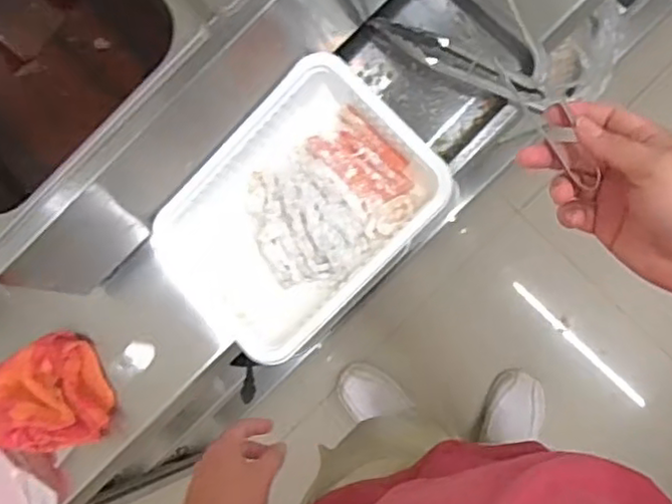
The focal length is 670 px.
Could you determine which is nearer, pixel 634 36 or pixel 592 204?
pixel 592 204

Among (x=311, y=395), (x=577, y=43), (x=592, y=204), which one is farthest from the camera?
(x=311, y=395)

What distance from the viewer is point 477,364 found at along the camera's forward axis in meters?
1.68

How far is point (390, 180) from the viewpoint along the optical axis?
0.67 meters

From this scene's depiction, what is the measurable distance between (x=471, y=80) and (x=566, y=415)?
1.18 meters

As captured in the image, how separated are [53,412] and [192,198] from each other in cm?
25.3

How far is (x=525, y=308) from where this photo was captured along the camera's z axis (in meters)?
1.59

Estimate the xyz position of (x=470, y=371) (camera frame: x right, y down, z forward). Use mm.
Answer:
(344, 307, 1703)

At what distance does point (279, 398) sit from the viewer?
146.1 centimetres

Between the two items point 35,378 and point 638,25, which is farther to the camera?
point 638,25

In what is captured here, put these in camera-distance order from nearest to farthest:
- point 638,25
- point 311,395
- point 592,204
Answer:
point 592,204 → point 638,25 → point 311,395

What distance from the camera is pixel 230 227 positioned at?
69.4 cm

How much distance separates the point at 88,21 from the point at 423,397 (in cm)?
118.4

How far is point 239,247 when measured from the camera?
0.69 m

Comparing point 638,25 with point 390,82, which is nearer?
point 390,82

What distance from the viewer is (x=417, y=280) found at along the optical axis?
1562 mm

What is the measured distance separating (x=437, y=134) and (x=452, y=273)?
2.902 ft

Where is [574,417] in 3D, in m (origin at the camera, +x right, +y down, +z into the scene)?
(0.581, 0.403, 1.616)

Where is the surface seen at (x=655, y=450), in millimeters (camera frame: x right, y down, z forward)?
(763, 474, 1575)

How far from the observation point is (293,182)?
0.68 m

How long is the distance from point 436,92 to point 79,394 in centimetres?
48.3

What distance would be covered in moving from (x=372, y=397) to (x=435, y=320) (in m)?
0.30

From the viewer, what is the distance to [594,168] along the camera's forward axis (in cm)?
44.2
